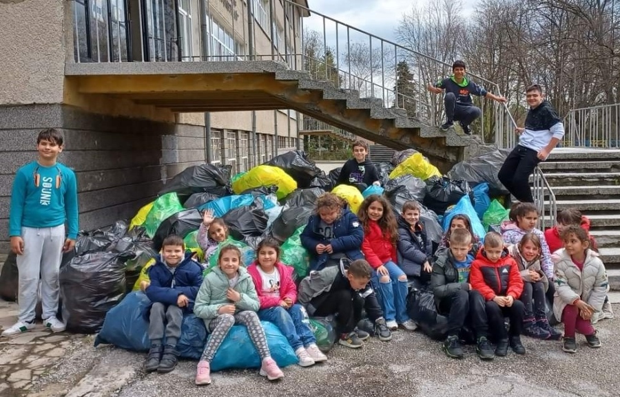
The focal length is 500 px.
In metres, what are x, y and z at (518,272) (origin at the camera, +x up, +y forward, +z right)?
(-0.54, 3.66, 1.52)

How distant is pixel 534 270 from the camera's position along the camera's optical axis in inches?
153

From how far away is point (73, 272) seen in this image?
3885 millimetres

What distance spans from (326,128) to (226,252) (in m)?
26.4

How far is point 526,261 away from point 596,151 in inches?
188

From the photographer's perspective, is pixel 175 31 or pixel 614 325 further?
pixel 175 31

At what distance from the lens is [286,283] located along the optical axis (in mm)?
3637

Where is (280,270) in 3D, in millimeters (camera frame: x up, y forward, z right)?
(-525, 3666, -220)

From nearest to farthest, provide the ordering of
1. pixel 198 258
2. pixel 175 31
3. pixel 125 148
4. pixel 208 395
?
pixel 208 395, pixel 198 258, pixel 125 148, pixel 175 31

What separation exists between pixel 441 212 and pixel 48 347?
4.13 metres

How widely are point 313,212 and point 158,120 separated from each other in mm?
4934

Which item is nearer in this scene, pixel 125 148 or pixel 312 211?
pixel 312 211

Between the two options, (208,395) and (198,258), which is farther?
(198,258)

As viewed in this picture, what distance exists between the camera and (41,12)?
547cm

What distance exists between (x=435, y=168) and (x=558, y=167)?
1.65m

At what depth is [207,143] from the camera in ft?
33.9

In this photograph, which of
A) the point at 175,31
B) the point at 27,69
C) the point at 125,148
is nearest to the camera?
the point at 27,69

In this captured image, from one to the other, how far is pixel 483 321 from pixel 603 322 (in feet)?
4.34

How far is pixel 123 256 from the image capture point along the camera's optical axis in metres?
4.18

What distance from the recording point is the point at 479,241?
4.50 meters

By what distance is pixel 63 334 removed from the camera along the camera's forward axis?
3.94 m

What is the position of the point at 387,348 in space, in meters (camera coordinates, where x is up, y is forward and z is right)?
(-1.10, 3.65, 0.57)

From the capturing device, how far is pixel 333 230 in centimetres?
418
